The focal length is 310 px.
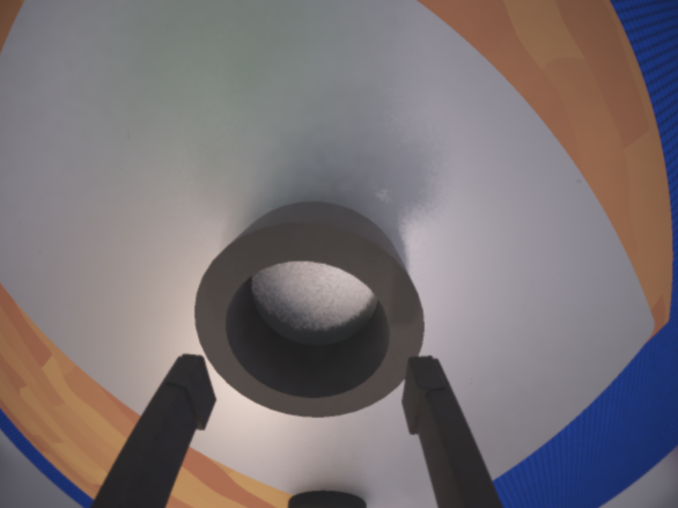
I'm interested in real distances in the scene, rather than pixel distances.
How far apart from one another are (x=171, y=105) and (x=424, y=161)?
0.475ft

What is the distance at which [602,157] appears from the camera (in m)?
0.151

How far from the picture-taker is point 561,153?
0.152 meters

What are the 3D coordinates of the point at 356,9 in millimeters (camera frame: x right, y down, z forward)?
(9, -129, 130)

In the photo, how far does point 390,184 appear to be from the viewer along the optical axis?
162 mm

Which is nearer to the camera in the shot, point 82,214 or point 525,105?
point 525,105

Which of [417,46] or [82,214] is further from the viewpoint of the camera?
[82,214]

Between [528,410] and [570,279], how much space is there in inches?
5.15

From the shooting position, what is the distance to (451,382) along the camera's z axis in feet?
0.679

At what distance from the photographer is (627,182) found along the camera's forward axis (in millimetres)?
155

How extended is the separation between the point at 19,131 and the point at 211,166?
19.6 centimetres

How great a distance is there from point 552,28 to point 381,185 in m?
0.155

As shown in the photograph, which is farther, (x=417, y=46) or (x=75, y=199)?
(x=75, y=199)

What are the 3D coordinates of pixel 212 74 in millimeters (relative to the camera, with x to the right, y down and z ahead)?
(-69, -98, 141)

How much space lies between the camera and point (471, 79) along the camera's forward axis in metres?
0.141

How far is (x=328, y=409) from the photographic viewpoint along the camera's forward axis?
0.153m

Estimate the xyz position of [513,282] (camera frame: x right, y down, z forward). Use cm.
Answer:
(11.2, 1.9, 18.0)

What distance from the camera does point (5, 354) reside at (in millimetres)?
227

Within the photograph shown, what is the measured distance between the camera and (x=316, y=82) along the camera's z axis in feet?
0.473

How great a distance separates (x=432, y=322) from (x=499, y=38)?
7.00 inches

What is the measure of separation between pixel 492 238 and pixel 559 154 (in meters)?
0.071
